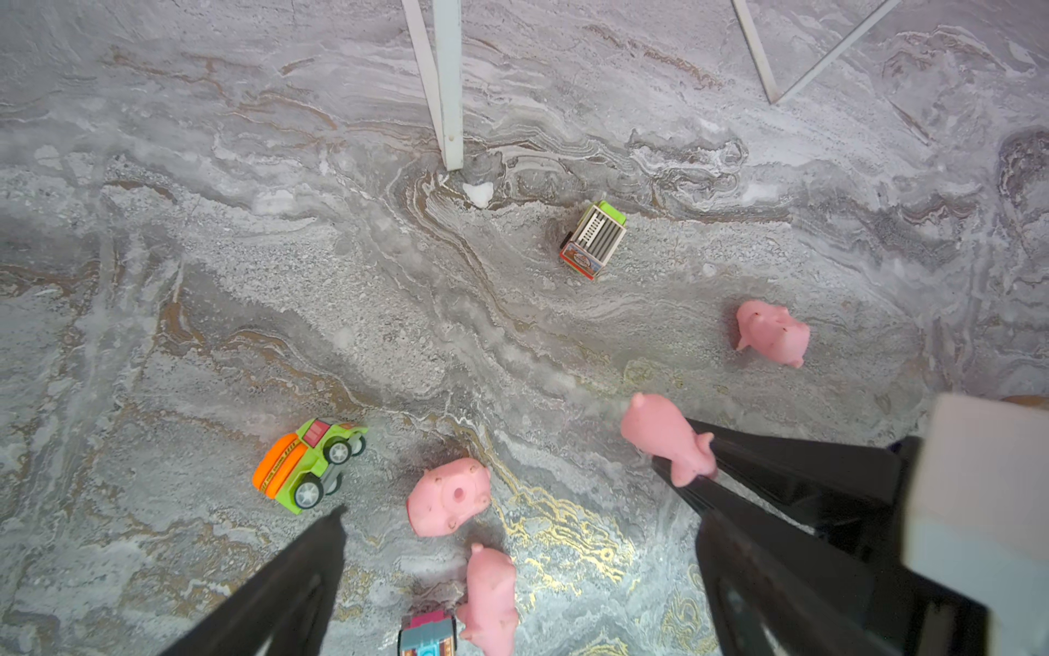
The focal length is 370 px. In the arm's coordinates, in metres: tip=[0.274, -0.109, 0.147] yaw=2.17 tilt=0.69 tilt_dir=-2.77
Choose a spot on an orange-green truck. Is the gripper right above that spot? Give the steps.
Orange-green truck: pixel (309, 462)
Where the gripper would land: (483, 460)
Offset right in the image ~ -0.090 m
Offset up in the image ~ 0.003 m
Image right, in the arm's axes = (cos(yaw), sin(yaw)) = (cos(2.17), sin(2.17)) = (-0.564, 0.826)
Image up, in the arm's axes = (-sin(yaw), cos(yaw)) = (-0.826, -0.564)
Move = offset right * image right + offset up * image up = -0.090 * (-0.564, 0.826) + 0.003 * (-0.826, -0.564) = (0.048, -0.076) m
New position = tip + move = (0.274, -0.109) + (0.048, -0.076) = (0.322, -0.185) m
Length of the move = sqrt(0.048**2 + (-0.076)**2) = 0.090 m
Lined up (within 0.02 m)? 0.090 >= 0.02, so no
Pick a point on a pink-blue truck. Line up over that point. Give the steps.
Pink-blue truck: pixel (429, 633)
Where the gripper would land: (483, 460)
Offset right in the image ~ -0.027 m
Offset up in the image ~ -0.075 m
Image right, in the arm's axes = (cos(yaw), sin(yaw)) = (cos(2.17), sin(2.17)) = (-0.564, 0.826)
Image up, in the arm's axes = (-sin(yaw), cos(yaw)) = (-0.826, -0.564)
Move = offset right * image right + offset up * image up = -0.027 * (-0.564, 0.826) + (-0.075) * (-0.826, -0.564) = (0.077, 0.020) m
New position = tip + move = (0.274, -0.109) + (0.077, 0.020) = (0.351, -0.089) m
Length of the move = sqrt(0.077**2 + 0.020**2) = 0.080 m
Lined up to begin with (within 0.02 m)? 0.080 >= 0.02, so no
